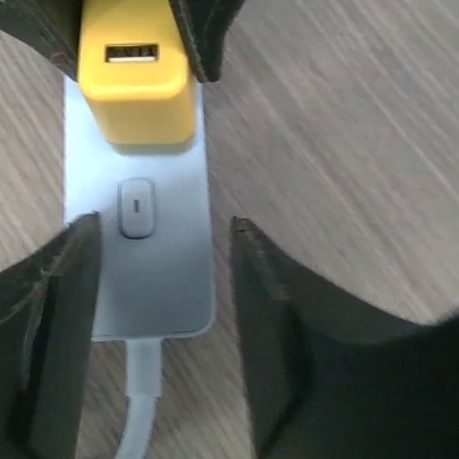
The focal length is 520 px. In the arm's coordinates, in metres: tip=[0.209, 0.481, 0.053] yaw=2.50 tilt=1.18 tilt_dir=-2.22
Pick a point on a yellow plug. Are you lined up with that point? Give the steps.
Yellow plug: pixel (134, 65)
Going straight down, the gripper lands at: (162, 239)
Gap right in the picture ≈ -0.008 m
Gap up in the picture ≈ 0.029 m
Picture right, in the arm's axes = (cos(yaw), sin(yaw)) = (cos(2.50), sin(2.50)) = (-0.801, 0.598)
Picture up, in the arm's axes = (-sin(yaw), cos(yaw)) = (-0.598, -0.801)
Move = gap right × picture right + gap up × picture up = -0.008 × (-0.801, 0.598) + 0.029 × (-0.598, -0.801) = (-0.011, -0.028) m
Goal = tip + move = (0.209, 0.481) + (-0.011, -0.028) = (0.198, 0.453) m
Length of the move = √((-0.011)² + (-0.028)²) = 0.030 m
Lined up (within 0.02 m)? 0.030 ≥ 0.02, so no
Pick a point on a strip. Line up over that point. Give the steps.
Strip: pixel (144, 283)
Going straight down, the gripper lands at: (162, 239)
Gap right in the picture ≈ -0.005 m
Gap up in the picture ≈ -0.013 m
Picture right, in the arm's axes = (cos(yaw), sin(yaw)) = (cos(2.50), sin(2.50)) = (-0.801, 0.598)
Picture up, in the arm's axes = (-sin(yaw), cos(yaw)) = (-0.598, -0.801)
Move = gap right × picture right + gap up × picture up = -0.005 × (-0.801, 0.598) + (-0.013) × (-0.598, -0.801) = (0.012, 0.007) m
Goal = tip + move = (0.209, 0.481) + (0.012, 0.007) = (0.221, 0.488) m
Length of the move = √(0.012² + 0.007²) = 0.014 m
Lined up before moving (within 0.02 m)? 0.014 < 0.02, so yes
